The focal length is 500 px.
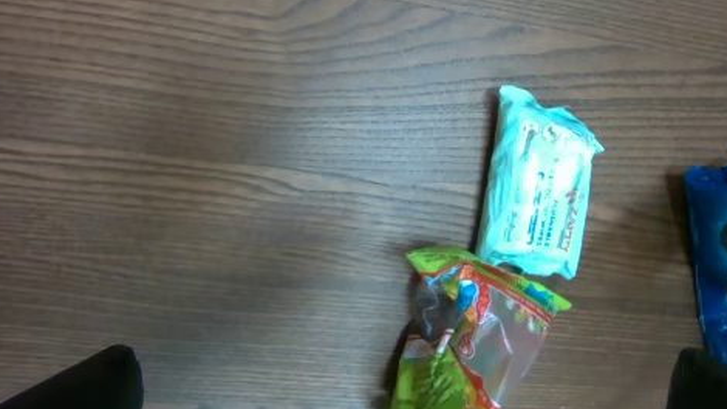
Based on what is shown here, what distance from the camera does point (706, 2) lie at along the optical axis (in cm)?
37.0

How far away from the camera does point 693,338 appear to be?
15.38 inches

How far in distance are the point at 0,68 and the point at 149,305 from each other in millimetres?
169

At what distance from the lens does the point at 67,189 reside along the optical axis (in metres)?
0.324

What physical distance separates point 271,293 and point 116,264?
99 millimetres

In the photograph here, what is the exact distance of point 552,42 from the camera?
0.357 m

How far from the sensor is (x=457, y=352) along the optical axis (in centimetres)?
30.6

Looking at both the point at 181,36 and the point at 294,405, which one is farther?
the point at 294,405

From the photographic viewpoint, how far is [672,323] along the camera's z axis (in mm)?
387

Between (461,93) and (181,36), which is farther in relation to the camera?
(461,93)

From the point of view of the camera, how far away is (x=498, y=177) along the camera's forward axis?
0.336 m

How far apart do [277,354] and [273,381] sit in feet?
0.065

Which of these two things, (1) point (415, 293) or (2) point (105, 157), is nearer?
(2) point (105, 157)

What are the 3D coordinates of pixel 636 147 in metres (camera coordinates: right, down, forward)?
(0.210, -0.044, 0.371)

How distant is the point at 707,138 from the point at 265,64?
0.343 metres

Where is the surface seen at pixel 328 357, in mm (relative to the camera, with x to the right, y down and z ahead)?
(-24, 106, 353)

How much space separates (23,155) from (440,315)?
27.4 cm

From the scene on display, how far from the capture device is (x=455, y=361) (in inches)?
12.06

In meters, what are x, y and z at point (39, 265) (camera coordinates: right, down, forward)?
(-0.201, 0.038, 0.325)

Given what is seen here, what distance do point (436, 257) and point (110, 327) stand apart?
0.214 meters

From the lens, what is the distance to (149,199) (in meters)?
0.330
